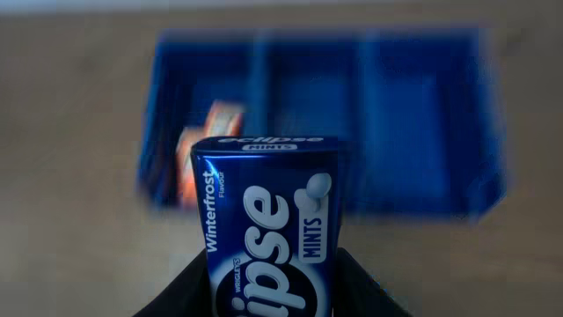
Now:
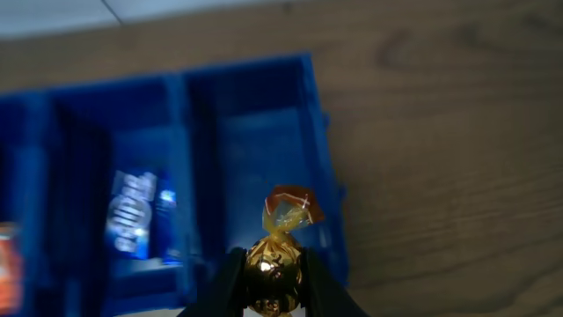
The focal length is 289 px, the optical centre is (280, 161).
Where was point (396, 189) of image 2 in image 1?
[518, 153]
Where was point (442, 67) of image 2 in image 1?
out of view
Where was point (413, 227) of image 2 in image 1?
[533, 186]
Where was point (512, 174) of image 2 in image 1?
out of view
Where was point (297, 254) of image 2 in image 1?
on the gripper
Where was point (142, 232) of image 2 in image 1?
hidden
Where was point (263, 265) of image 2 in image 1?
moved
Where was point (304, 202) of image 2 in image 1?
moved
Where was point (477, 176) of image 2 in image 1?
out of view
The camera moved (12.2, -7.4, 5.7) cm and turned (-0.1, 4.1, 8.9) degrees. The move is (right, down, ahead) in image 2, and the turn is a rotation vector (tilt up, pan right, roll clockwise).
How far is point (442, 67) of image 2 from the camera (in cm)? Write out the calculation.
Same point in image 1: out of view, so can't triangulate
Depth ≈ 30.4 cm
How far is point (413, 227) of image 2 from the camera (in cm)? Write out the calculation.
Same point in image 1: (533, 186)
Lens distortion: small
Without the rotation = (533, 186) rotated by (0.1, -4.1, -8.9) degrees = (499, 148)
Parallax in x = 499 - 413 = 86 px
Pixels from centre = 499 - 280 = 219 px
Depth = (focal length * move right - pixels from centre * move ahead) / parallax = (289 * 12.2 - 219 * 5.7) / 86 = (3525.8 - 1248.3) / 86 = 2277.5 / 86 = 26.5 cm
